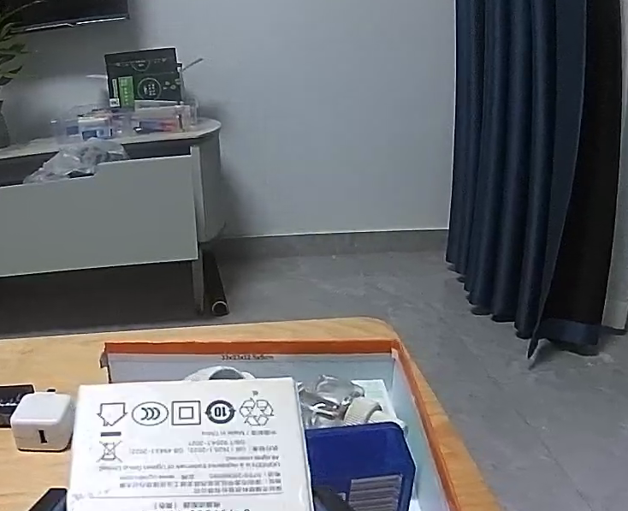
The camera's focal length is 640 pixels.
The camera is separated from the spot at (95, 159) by 52 inches.
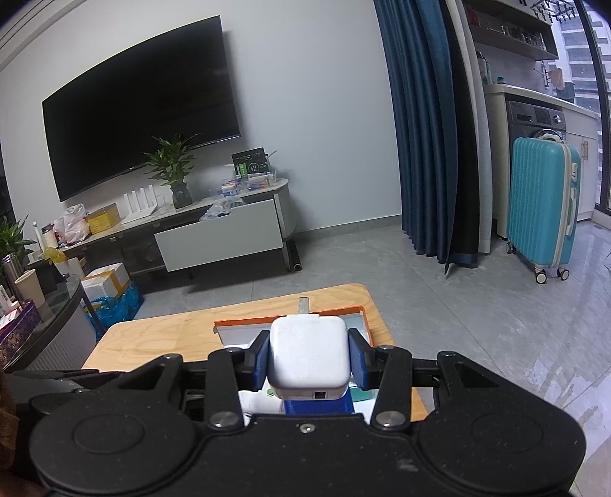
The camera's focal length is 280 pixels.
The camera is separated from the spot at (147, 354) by 18 inches.
